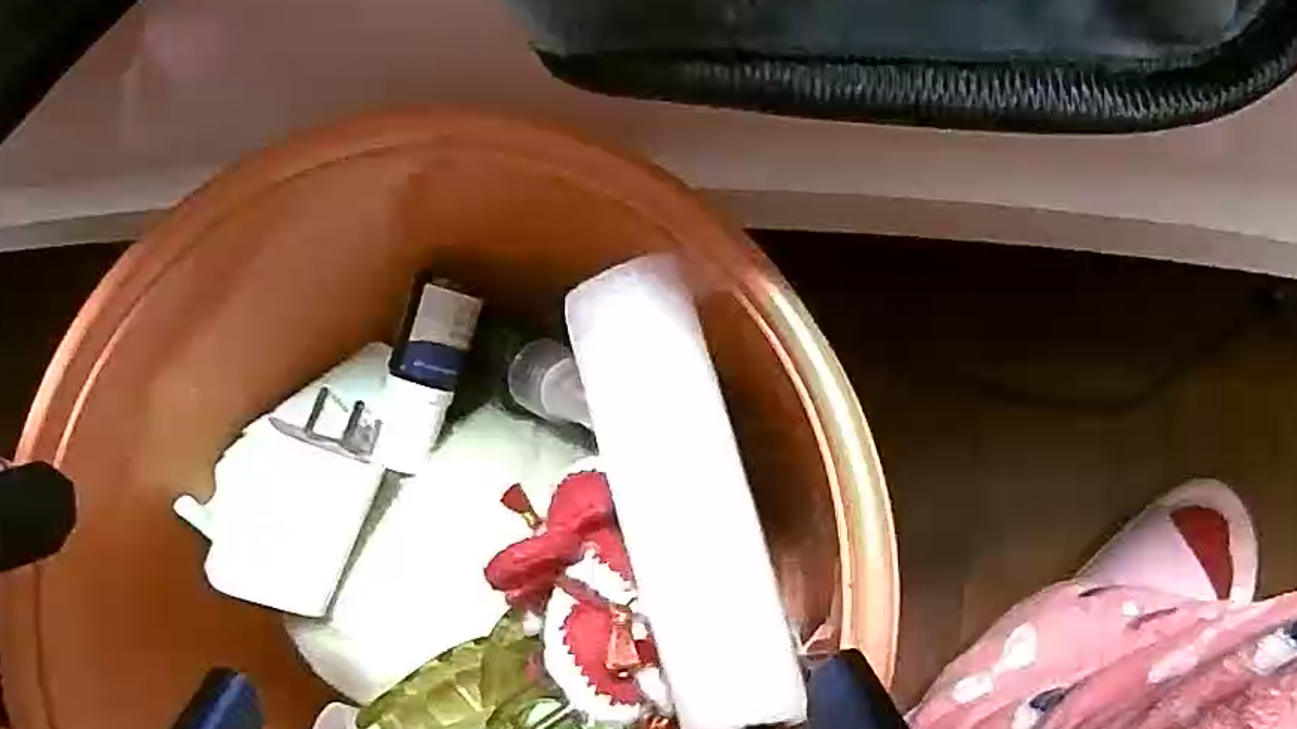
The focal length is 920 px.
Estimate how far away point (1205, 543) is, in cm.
34.3
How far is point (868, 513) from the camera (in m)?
0.169
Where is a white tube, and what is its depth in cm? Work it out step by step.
Location: (689, 525)
Edges: (615, 267), (747, 725)
Size in the image = √((747 − 615)² + (725 − 267)²) = 477 px
Actual size ≈ 10.6 cm
Depth = focal length × actual size ÷ size in the image = 920 × 10.6 ÷ 477 = 20.4 cm
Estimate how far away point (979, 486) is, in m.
0.393
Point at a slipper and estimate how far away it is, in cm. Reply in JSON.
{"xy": [1187, 544], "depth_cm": 34.3}
